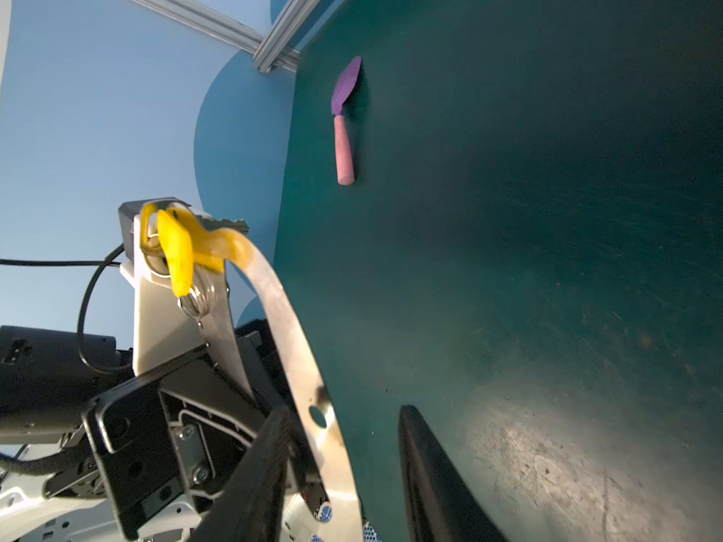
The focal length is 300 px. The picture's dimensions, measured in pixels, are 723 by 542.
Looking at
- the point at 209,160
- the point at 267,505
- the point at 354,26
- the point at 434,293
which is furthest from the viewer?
the point at 209,160

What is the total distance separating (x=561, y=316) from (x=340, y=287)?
0.295 meters

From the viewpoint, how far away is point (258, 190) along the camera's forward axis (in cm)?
71.6

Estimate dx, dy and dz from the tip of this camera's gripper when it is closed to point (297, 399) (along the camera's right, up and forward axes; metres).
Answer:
(-0.016, 0.000, 0.016)

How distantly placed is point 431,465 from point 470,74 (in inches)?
12.93

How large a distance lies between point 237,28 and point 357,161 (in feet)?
1.546

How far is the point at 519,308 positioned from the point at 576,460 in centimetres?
9.6

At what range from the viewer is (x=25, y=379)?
0.512 feet

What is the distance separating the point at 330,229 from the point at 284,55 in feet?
1.512

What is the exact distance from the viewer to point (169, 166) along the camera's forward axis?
0.610 meters

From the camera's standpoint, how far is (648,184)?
19.3 centimetres

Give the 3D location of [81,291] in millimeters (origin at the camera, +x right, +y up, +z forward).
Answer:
(-544, -36, 557)

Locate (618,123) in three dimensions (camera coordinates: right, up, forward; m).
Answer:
(0.167, 0.091, 0.204)

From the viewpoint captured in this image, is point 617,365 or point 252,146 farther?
point 252,146

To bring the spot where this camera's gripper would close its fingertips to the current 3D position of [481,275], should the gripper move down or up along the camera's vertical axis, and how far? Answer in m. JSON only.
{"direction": "up", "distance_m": 0.041}

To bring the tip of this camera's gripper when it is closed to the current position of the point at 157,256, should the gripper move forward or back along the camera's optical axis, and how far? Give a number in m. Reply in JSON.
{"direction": "forward", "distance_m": 0.037}

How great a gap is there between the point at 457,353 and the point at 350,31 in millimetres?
507

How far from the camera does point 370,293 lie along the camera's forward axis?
408 mm

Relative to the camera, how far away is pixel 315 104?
59.0 centimetres

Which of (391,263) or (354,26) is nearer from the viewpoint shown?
(391,263)

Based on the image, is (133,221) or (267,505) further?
(133,221)

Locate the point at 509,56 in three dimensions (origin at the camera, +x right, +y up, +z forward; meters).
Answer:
(0.130, 0.177, 0.265)

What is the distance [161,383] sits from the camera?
0.139 meters

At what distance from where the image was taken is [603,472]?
0.209 m

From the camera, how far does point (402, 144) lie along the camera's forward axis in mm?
373

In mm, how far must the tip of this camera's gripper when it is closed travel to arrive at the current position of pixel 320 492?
52

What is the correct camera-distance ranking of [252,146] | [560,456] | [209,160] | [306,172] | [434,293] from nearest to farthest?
[560,456] < [434,293] < [306,172] < [209,160] < [252,146]
